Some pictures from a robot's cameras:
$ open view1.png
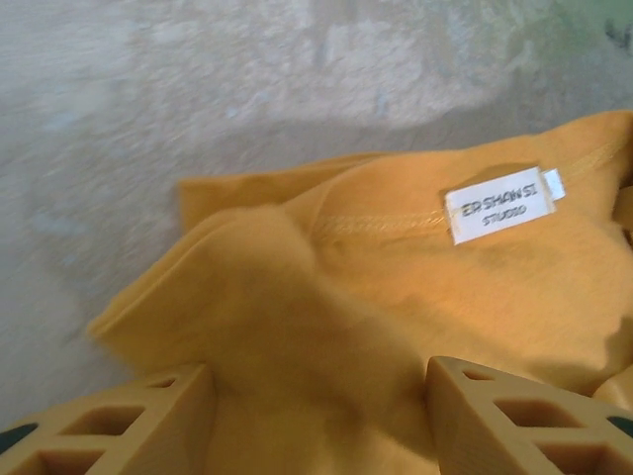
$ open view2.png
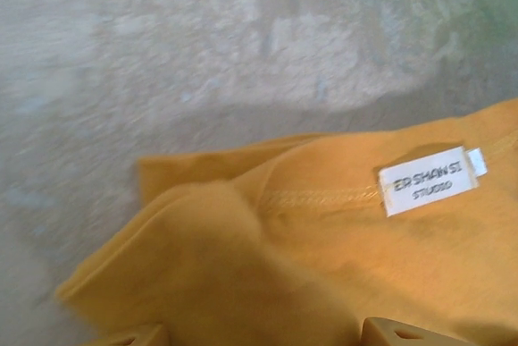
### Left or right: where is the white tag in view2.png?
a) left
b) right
b

